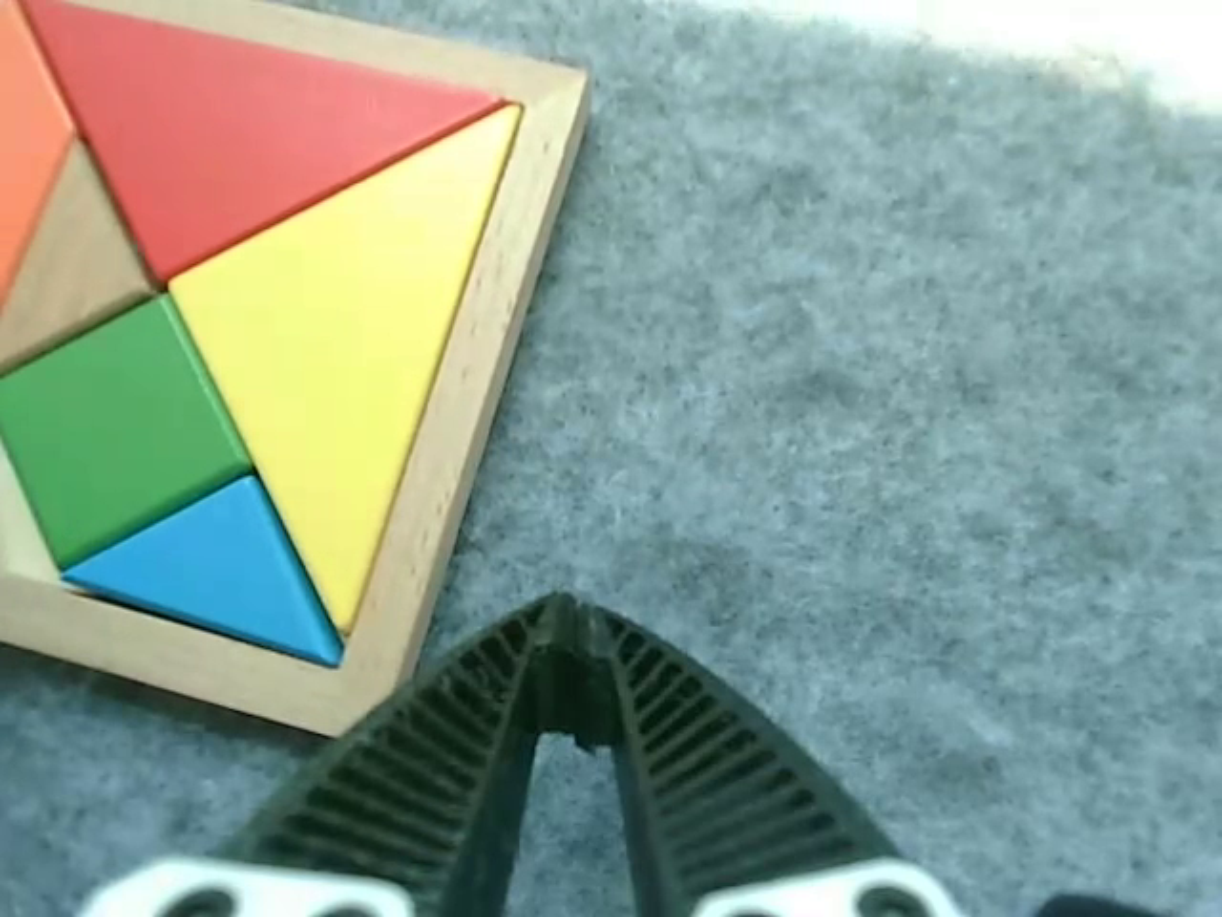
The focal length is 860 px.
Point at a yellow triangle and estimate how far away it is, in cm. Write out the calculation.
Position in the image: (319, 316)
Endpoints: (170, 283), (433, 370)
Size in pixels = √((433 - 170)² + (370 - 283)²) = 277 px
True size ≈ 4.6 cm
Depth = focal length × true size / size in pixels = 860 × 4.6 / 277 = 14.3 cm
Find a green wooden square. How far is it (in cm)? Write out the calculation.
Position in the image: (117, 428)
Endpoints: (20, 477), (211, 382)
Size in pixels = √((211 - 20)² + (477 - 382)²) = 213 px
True size ≈ 3.2 cm
Depth = focal length × true size / size in pixels = 860 × 3.2 / 213 = 12.9 cm
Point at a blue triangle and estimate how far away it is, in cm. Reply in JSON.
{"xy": [218, 568], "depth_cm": 13.2}
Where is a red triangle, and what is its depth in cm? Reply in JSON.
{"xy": [218, 134], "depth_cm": 14.7}
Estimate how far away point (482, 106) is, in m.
0.149
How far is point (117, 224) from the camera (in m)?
0.144
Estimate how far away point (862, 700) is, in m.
0.135
